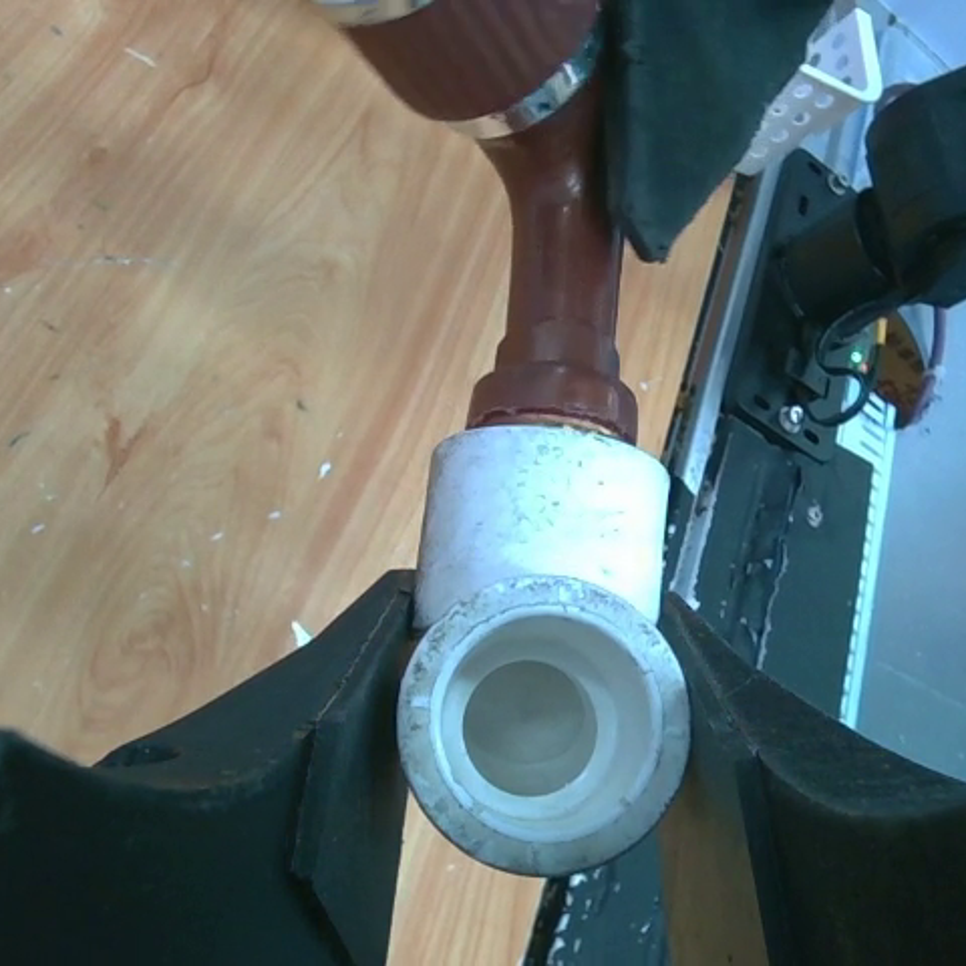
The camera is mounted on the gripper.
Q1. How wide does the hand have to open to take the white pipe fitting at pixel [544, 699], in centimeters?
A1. 2.9 cm

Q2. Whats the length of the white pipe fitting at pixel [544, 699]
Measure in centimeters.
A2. 5.6 cm

